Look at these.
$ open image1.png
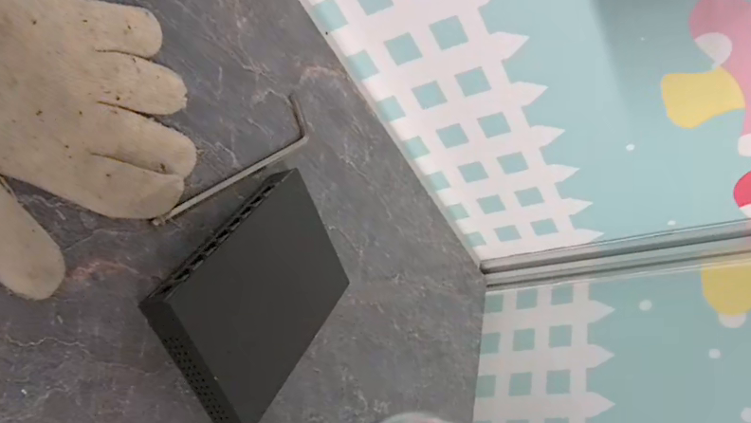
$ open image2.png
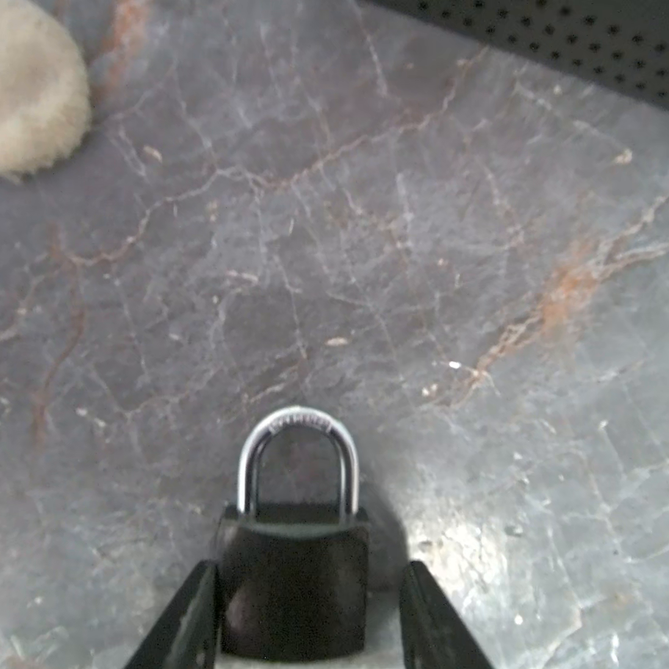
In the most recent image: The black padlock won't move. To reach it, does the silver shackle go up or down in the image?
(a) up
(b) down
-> b
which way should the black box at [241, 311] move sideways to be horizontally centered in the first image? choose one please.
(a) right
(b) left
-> a
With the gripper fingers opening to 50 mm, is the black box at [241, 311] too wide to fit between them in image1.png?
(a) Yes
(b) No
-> a
